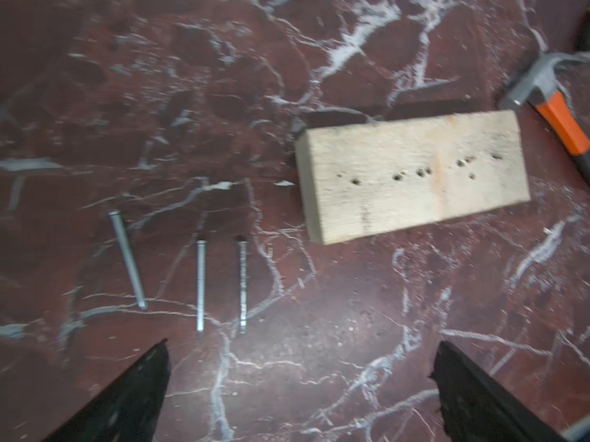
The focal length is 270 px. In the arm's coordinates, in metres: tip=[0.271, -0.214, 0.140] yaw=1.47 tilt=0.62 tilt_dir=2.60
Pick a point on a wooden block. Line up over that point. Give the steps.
Wooden block: pixel (412, 179)
Spot straight below the gripper: (255, 283)
Offset right in the picture ≈ 0.118 m
Offset up in the picture ≈ 0.076 m
Picture right, in the arm's axes = (cos(yaw), sin(yaw)) = (cos(1.47), sin(1.47)) = (0.101, 0.995)
Picture up, in the arm's axes = (-sin(yaw), cos(yaw)) = (-0.995, 0.101)
Move = offset right × picture right + offset up × picture up = 0.118 × (0.101, 0.995) + 0.076 × (-0.995, 0.101) = (-0.064, 0.125) m
Target = tip + move = (0.271, -0.214) + (-0.064, 0.125) = (0.207, -0.089) m
Length of the move = √((-0.064)² + 0.125²) = 0.140 m
Lined up before the move (within 0.02 m)? 0.140 ≥ 0.02, so no
